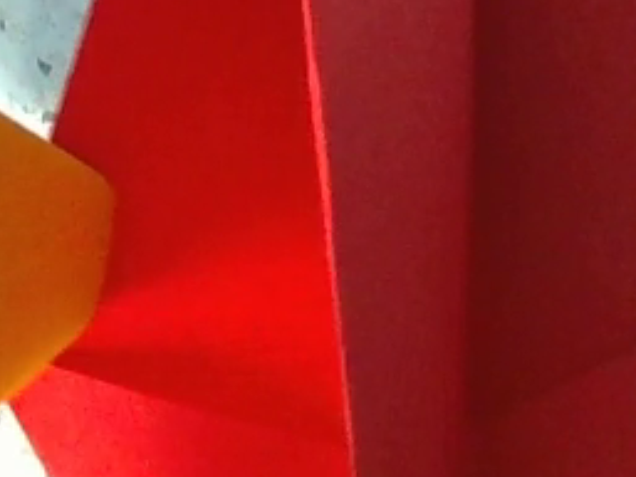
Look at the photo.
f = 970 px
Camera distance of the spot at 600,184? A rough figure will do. roughly 0.10 m
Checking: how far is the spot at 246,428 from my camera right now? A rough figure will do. roughly 0.12 m
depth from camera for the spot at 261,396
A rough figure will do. roughly 0.11 m
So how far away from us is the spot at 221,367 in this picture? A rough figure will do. roughly 0.11 m
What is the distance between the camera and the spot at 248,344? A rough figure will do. roughly 0.11 m
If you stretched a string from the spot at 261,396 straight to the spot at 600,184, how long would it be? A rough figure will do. roughly 0.04 m
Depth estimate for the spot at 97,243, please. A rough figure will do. roughly 0.09 m
